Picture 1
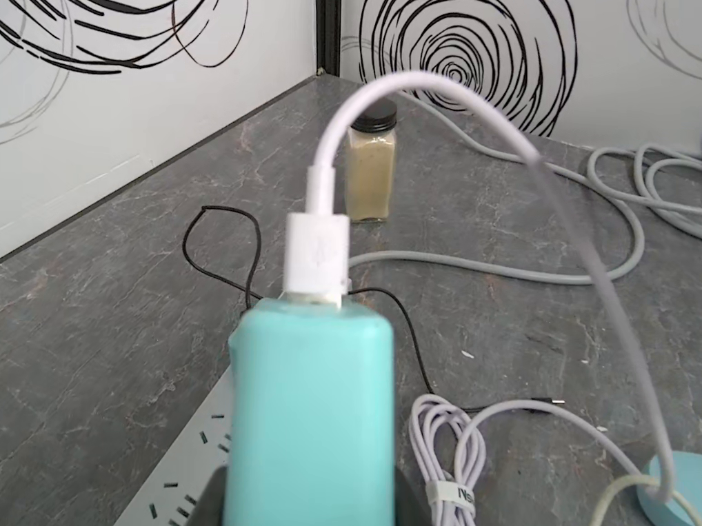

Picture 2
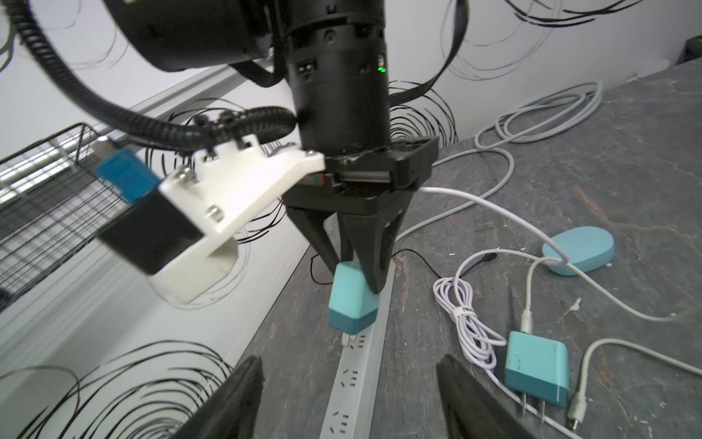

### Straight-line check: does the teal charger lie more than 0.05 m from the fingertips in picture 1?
No

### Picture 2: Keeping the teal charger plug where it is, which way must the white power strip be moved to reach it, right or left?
Right

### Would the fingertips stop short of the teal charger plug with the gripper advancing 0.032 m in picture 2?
Yes

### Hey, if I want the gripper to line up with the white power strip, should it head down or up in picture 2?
Down

